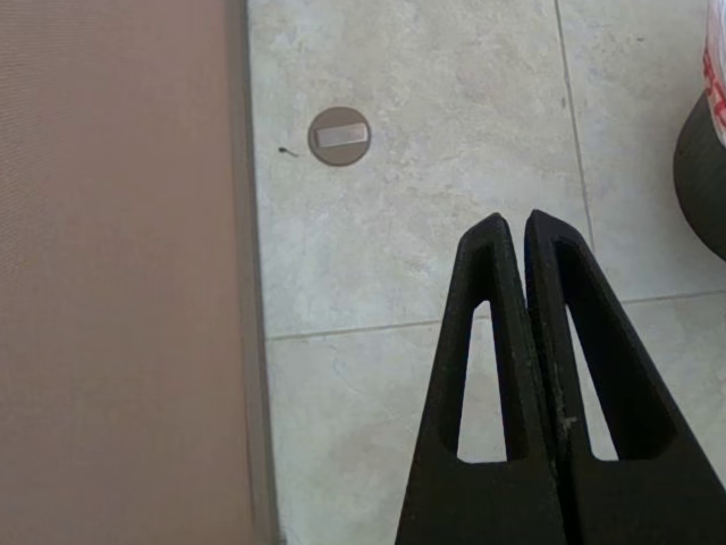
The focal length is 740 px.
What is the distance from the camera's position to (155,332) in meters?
0.470

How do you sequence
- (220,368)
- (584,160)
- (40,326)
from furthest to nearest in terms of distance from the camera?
1. (584,160)
2. (220,368)
3. (40,326)

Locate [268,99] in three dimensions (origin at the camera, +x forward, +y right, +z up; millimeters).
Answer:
(722, -91, 165)

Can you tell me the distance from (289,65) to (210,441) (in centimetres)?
37.9

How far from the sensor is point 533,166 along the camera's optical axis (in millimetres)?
685

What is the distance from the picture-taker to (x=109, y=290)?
43.3 cm

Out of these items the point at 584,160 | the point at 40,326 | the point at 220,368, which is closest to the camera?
the point at 40,326

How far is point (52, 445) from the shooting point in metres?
0.371

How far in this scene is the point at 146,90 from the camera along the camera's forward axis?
504mm

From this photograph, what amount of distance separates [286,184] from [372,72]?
140 mm

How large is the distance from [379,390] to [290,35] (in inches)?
14.02

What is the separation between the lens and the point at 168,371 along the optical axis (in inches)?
18.88

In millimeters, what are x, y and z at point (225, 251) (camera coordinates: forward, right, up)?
(591, -107, 16)

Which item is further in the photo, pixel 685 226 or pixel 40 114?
pixel 685 226

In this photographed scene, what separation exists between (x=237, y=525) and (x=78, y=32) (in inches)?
13.68

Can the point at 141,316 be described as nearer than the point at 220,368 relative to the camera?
Yes

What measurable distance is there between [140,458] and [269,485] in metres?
0.188

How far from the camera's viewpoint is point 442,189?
2.256 feet

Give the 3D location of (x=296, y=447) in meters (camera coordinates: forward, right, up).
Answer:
(0.641, -0.057, -0.149)

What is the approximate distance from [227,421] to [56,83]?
0.845 ft

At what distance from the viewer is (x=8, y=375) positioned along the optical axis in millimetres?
350

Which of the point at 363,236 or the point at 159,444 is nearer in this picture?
the point at 159,444

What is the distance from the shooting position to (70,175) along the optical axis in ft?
1.383
